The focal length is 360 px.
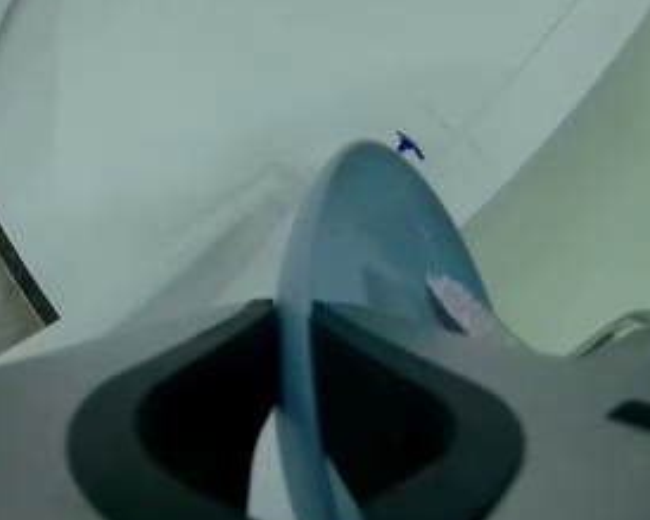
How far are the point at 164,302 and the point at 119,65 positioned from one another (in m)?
0.54

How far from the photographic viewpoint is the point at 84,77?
1.804 ft

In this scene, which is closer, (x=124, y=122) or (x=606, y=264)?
(x=124, y=122)

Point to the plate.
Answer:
(352,278)

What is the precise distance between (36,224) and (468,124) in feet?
3.12

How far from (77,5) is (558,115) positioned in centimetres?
89.6

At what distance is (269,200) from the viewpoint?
45.1 cm

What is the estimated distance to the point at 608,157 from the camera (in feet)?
1.88

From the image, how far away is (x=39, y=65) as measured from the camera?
1.848 ft

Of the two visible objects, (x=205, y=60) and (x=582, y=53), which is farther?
(x=205, y=60)

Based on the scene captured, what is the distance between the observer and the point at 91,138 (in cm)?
60.0

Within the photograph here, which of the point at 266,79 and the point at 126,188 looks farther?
the point at 126,188

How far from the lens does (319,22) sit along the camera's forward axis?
435 millimetres

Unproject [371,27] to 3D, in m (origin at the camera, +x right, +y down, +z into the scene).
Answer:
(0.073, -0.318, 0.426)

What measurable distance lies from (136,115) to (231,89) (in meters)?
0.21

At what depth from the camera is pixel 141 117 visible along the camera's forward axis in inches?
21.91

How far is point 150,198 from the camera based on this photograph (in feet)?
2.02

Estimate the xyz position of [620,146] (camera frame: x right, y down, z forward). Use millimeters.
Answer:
(560, -165, 559)
